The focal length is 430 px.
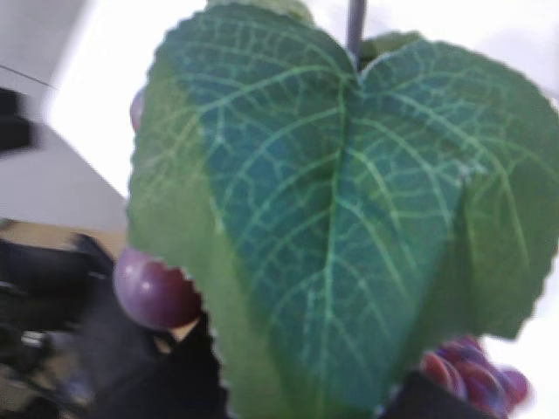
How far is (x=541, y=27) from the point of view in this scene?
353 millimetres

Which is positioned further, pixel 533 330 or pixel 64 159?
pixel 64 159

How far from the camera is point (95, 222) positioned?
1.441m

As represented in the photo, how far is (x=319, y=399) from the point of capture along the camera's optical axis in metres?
0.056

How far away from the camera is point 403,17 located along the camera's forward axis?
423 mm

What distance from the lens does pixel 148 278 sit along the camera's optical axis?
0.078m

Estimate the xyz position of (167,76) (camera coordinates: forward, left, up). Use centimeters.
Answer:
(6.7, 1.8, 1.8)

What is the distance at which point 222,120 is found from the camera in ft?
0.206

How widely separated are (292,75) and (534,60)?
1.189 ft

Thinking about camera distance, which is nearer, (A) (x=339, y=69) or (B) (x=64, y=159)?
(A) (x=339, y=69)

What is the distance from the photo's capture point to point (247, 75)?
0.066m

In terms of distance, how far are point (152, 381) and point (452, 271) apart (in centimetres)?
5.0

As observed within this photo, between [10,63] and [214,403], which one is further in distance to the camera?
[10,63]

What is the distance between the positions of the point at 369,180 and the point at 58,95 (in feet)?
3.484

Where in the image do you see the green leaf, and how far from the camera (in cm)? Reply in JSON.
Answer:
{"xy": [349, 219], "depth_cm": 6.0}

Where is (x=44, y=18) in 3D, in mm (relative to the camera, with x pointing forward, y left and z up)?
(1047, 576, 422)

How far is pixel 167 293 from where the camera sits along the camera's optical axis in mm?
80

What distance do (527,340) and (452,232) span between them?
329mm
